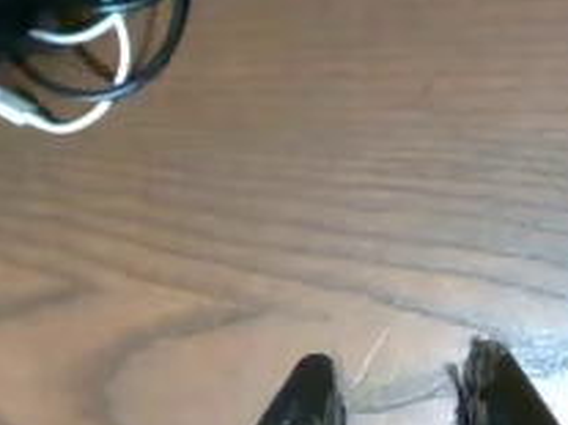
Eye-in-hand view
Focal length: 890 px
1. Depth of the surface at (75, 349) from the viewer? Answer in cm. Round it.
37
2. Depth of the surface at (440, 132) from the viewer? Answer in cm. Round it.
27
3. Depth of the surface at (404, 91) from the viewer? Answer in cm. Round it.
28
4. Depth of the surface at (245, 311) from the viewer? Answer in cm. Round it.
32
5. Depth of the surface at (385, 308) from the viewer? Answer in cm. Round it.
29
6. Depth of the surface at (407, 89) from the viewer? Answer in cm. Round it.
28
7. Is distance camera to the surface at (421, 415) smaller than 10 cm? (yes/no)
no
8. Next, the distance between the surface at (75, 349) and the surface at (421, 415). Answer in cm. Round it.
15
